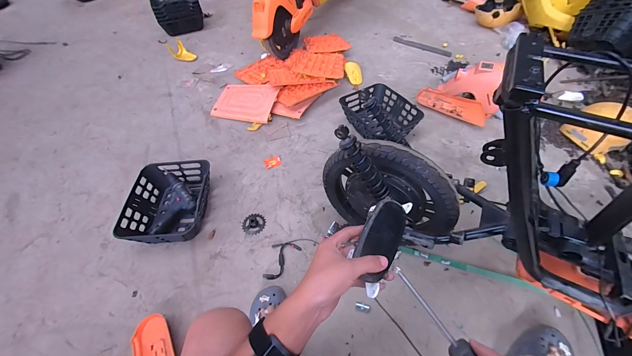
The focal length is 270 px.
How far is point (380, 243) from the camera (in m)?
0.37
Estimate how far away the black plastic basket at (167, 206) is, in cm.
97.8
